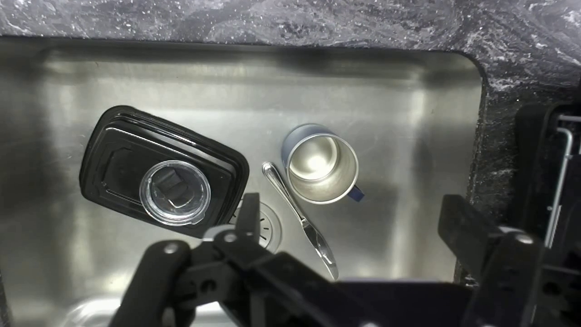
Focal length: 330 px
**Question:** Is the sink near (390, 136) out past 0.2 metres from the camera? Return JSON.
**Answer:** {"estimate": true}

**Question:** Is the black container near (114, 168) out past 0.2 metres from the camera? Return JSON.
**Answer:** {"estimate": true}

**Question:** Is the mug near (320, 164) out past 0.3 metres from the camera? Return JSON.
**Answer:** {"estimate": true}

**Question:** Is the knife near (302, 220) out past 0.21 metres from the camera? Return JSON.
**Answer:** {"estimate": true}

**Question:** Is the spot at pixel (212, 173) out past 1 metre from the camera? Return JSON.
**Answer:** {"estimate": false}

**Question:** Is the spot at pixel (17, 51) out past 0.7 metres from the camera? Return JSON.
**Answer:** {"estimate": false}

